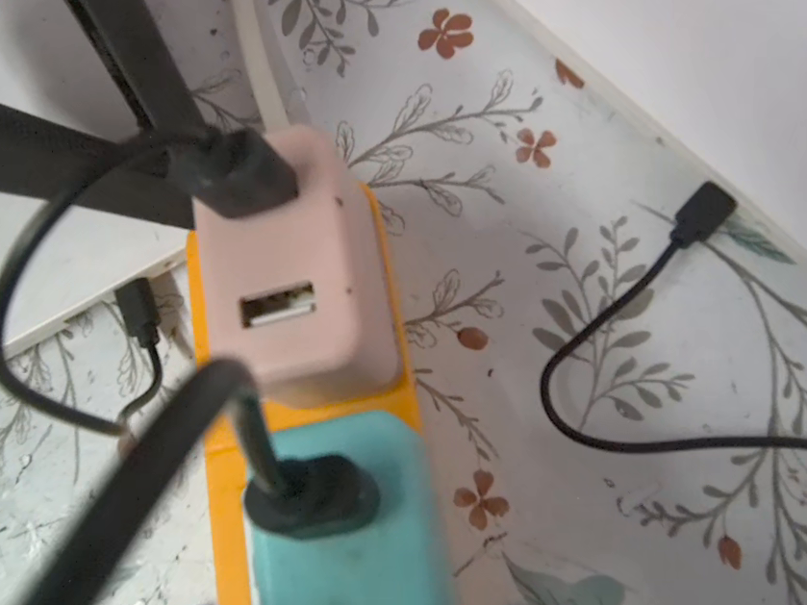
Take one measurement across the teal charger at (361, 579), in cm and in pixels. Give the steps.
Real span ≈ 2.9 cm
Endpoints: (252, 600), (447, 564)
Span in pixels = sqrt((447 - 252)^2 + (600 - 564)^2) = 198 px
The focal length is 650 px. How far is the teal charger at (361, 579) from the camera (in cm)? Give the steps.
Distance from the camera = focal length * real span / span in pixels = 650 * 2.9 / 198 = 9.5 cm
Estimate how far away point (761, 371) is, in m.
0.161
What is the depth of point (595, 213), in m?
0.179
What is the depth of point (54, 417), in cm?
18.0
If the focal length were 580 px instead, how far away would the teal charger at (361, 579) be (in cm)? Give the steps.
Distance from the camera = focal length * real span / span in pixels = 580 * 2.9 / 198 = 8.5 cm
